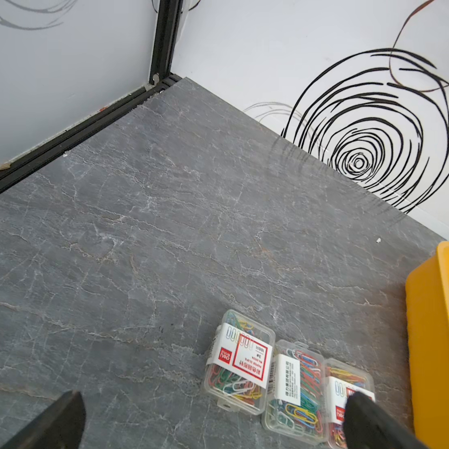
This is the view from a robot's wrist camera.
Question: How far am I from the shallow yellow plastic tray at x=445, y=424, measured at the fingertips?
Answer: 26.1 cm

